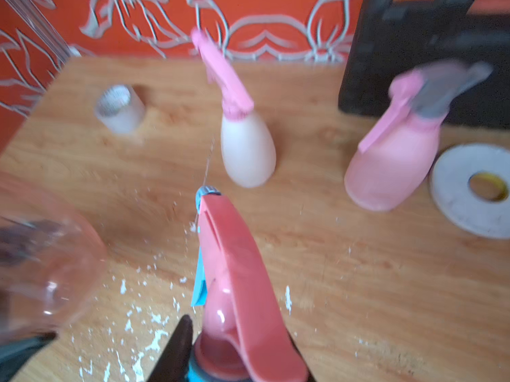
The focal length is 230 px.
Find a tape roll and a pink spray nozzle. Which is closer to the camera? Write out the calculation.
Tape roll: at (125, 118), depth ~ 47.4 cm
Pink spray nozzle: at (236, 99), depth ~ 23.0 cm
Depths: 23.0 < 47.4
Closer to the camera: pink spray nozzle
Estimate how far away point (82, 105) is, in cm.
56.7
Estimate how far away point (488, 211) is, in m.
0.290
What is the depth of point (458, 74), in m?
0.178
